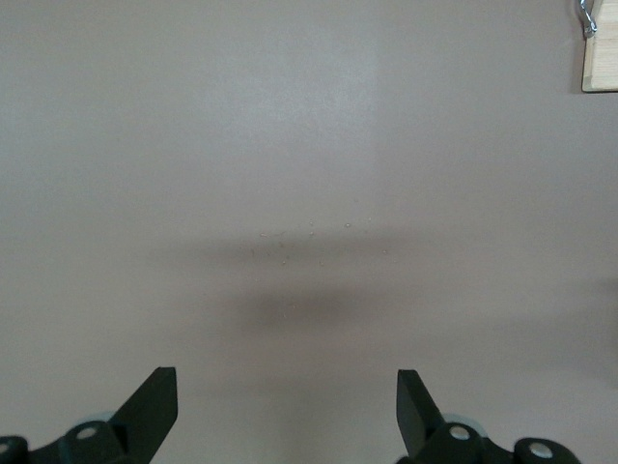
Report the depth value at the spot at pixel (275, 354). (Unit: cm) 51.8 cm
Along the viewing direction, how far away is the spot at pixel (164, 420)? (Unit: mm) 139 mm
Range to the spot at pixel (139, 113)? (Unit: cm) 44.7 cm
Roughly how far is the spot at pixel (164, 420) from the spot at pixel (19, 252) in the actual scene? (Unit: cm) 47.5 cm
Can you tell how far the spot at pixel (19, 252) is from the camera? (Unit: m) 0.482 m
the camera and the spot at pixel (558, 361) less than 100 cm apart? yes
